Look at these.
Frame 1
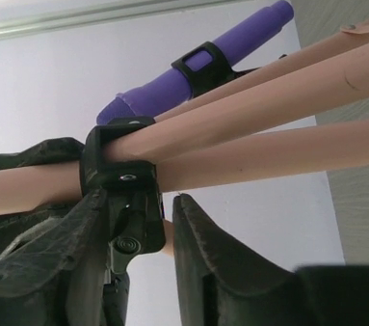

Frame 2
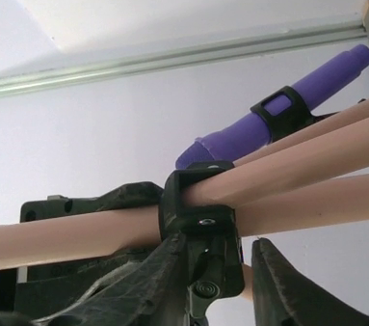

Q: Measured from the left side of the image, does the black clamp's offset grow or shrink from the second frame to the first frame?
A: Shrink
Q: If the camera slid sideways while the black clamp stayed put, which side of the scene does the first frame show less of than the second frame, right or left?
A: Left
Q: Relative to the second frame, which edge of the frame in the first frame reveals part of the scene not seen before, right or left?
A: Right
